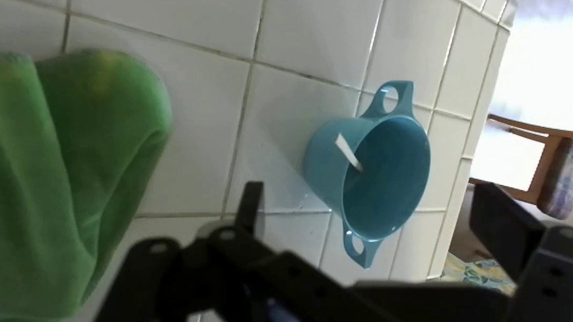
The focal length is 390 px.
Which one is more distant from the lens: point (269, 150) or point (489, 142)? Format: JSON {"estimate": "point (489, 142)"}
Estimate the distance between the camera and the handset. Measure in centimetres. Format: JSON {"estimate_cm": null}
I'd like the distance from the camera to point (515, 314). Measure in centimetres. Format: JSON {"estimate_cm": 7}
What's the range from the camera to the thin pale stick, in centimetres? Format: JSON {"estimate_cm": 26}
